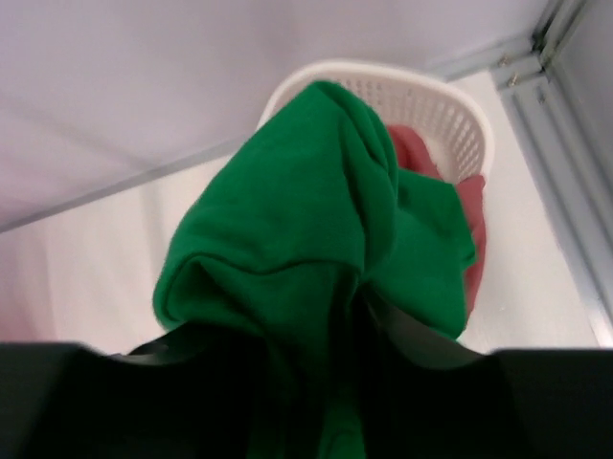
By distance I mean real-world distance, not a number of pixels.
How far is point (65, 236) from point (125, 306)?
0.156m

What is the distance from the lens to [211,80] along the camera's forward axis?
1.316 feet

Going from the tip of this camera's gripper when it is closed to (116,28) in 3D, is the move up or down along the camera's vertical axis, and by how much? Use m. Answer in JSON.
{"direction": "up", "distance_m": 0.187}

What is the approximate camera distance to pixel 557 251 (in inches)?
15.70

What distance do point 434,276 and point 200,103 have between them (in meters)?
0.369

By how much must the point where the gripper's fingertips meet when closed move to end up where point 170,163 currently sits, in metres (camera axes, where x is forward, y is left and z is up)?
(0.388, 0.200, 0.115)

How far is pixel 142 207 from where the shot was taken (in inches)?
21.03

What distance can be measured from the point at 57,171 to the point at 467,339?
1.794ft

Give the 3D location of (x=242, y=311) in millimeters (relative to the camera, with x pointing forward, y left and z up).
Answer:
(100, 18, -21)

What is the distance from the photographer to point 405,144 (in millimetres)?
361

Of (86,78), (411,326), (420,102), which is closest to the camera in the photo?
(411,326)

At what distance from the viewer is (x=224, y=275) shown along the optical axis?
0.100 meters

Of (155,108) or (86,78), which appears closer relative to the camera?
(86,78)

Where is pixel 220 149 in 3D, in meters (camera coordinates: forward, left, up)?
(0.523, 0.126, 0.115)

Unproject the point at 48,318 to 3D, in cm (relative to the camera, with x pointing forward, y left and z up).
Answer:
(53.9, 38.2, -12.6)

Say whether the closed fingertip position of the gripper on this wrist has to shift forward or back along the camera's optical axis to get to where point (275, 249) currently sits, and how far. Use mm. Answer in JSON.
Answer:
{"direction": "back", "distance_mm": 42}

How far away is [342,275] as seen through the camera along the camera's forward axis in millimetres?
113

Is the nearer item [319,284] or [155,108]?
[319,284]

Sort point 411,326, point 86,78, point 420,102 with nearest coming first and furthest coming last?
point 411,326 < point 86,78 < point 420,102

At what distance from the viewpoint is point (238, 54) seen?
374 millimetres

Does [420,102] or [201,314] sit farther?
[420,102]

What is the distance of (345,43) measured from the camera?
397 millimetres

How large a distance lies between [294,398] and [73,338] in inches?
21.45

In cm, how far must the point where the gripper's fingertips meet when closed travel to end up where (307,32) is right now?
30.9

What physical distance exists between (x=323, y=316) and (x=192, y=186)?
45.5 cm

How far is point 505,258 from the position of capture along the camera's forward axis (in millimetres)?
409

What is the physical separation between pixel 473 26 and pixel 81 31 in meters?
0.398
